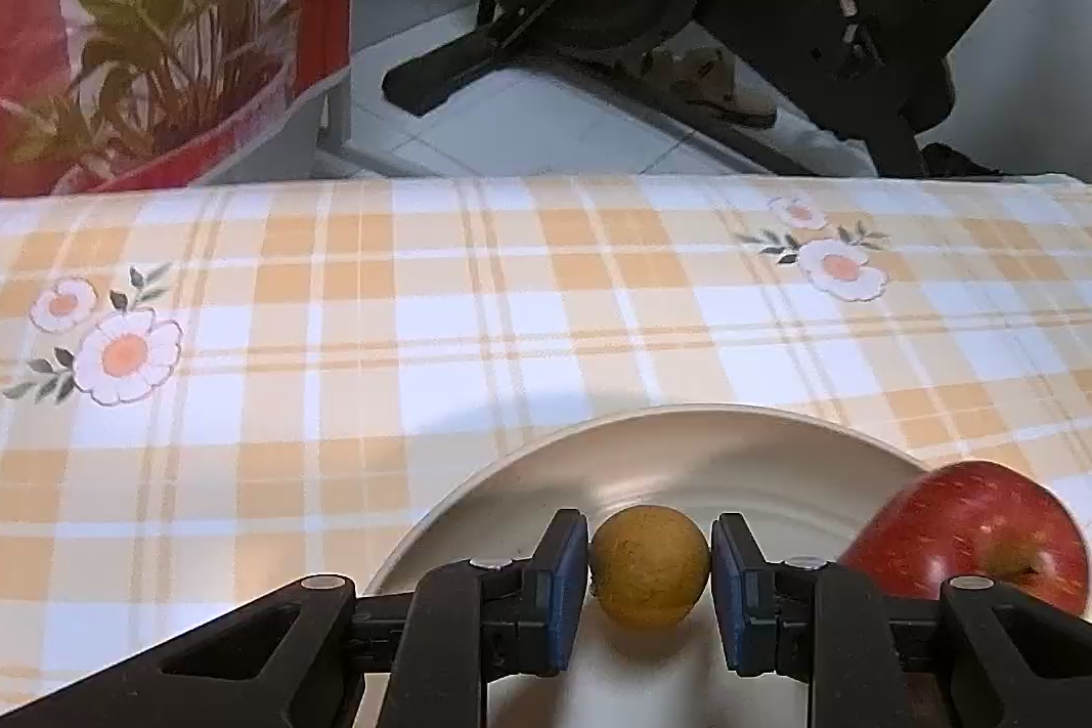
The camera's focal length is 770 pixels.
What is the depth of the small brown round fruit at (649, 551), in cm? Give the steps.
True span ≈ 2.6 cm
Edge pixels: (649, 506), (649, 629)
Apparent span = 629 - 506 = 123 px
Distance from the camera = focal length * true span / apparent span = 770 * 2.6 / 123 = 16.3 cm
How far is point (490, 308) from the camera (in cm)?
25.1
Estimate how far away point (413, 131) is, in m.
1.112
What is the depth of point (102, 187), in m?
0.551
